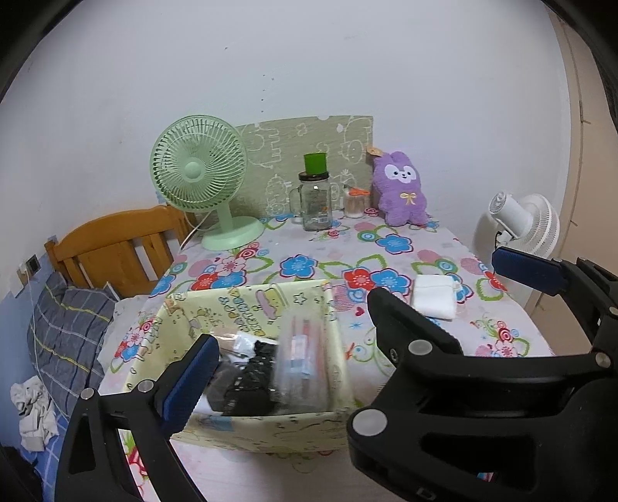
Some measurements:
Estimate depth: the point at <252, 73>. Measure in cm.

Approx. 46.0 centimeters.

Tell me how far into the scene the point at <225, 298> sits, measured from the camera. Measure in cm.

Approx. 25.4 centimeters.

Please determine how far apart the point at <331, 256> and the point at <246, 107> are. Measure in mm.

Approx. 468 millimeters.

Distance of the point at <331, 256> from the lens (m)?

Approx. 0.479 meters.

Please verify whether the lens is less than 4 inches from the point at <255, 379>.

No.

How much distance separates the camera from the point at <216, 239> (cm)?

Approx. 54.9 centimeters.

